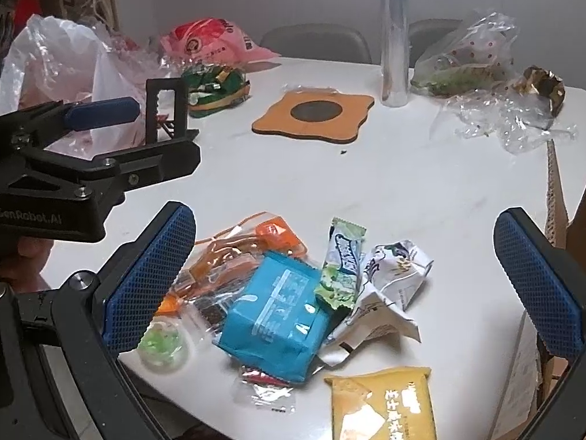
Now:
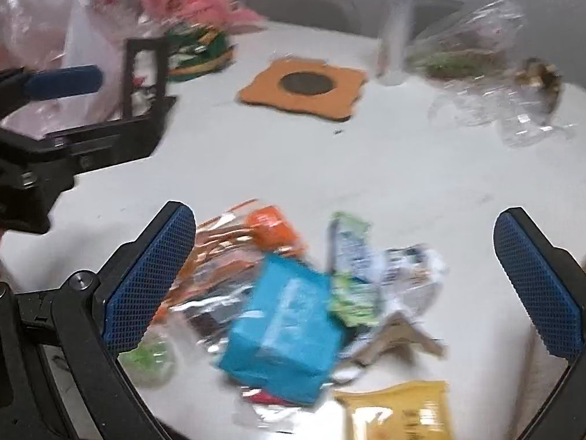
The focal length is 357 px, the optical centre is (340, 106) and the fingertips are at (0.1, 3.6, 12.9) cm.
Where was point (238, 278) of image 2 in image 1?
[245, 277]
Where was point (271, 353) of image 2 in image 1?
[262, 331]
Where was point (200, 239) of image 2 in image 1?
[214, 246]
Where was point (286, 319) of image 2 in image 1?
[277, 302]
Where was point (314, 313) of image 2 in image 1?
[304, 299]
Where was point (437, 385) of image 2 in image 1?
[421, 370]
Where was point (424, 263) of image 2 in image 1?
[408, 257]
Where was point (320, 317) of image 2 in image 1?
[309, 302]
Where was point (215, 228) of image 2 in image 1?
[228, 238]
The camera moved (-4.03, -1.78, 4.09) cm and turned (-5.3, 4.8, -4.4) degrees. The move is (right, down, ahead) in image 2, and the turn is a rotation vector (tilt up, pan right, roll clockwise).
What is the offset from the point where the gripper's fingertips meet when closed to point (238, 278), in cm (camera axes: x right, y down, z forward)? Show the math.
In image 1: (245, 277)
Lens distortion: noticeable, but triangulation still works here
Without the rotation = (245, 277) rotated by (5.3, -4.8, 4.4) degrees = (205, 233)
Parallax in y = 233 - 278 = -45 px
Pixels from centre = 233 - 106 = 127 px
Depth = (focal length * move down - pixels from centre * move ahead) / parallax = (357 * (-1.78) - 127 * 4.09) / (-45) = (-635.46 - 519.43) / (-45) = -1154.89 / (-45) = 25.7 cm
Right of the camera ≈ -8.2 cm
Down from the camera ≈ 14.1 cm
From the fingertips = (right, down, depth) - fingertips = (-8.2, 14.1, 25.7) - (0.1, 3.6, 12.9) = (-8.3, 10.5, 12.8) cm
Between the fingers? no
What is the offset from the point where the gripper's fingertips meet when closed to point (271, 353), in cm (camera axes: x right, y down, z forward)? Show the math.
In image 1: (262, 331)
Lens distortion: too large to triangulate
Depth ≈ 17.4 cm
Right of the camera ≈ -4.1 cm
Down from the camera ≈ 14.9 cm
From the fingertips = (right, down, depth) - fingertips = (-4.1, 14.9, 17.4) - (0.1, 3.6, 12.9) = (-4.2, 11.3, 4.5) cm
Between the fingers? no
